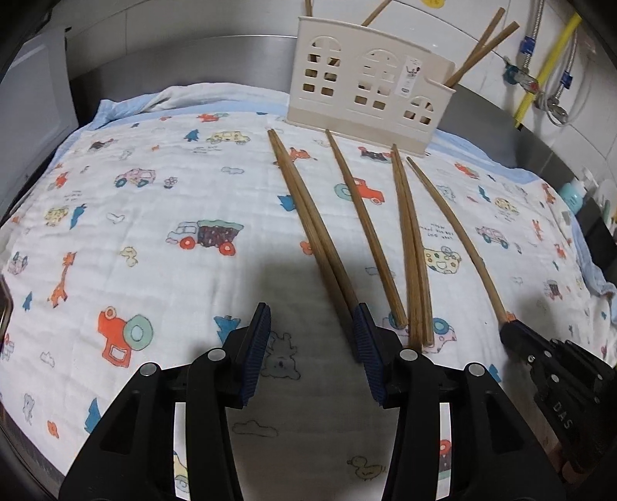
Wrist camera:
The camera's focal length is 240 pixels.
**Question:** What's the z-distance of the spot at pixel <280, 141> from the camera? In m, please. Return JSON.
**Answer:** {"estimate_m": 0.24}

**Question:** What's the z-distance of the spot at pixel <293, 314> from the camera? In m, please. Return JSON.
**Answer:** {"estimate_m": 0.13}

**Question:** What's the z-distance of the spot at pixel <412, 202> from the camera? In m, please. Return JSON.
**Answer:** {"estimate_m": 0.20}

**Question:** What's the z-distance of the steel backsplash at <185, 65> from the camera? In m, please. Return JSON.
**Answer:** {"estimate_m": 0.25}

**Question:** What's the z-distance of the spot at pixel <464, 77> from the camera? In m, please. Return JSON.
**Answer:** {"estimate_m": 0.28}

